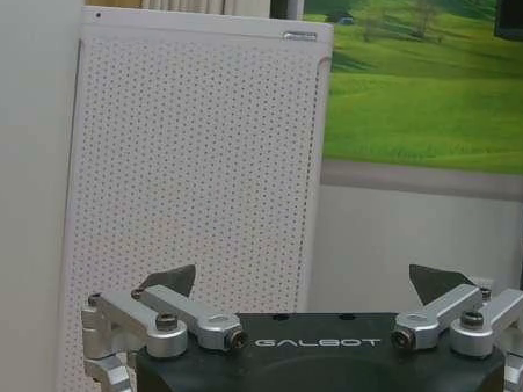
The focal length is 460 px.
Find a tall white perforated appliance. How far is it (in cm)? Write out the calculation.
Position in the image: (200, 109)
Edges: (66, 221), (313, 242)
Size in pixels = √((313 − 66)² + (242 − 221)²) = 248 px
Actual size ≈ 54.9 cm
Distance = focal length × actual size / size in pixels = 460 × 54.9 / 248 = 101.8 cm
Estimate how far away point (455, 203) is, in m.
1.461
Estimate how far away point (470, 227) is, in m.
1.460
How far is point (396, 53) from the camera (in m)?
1.458
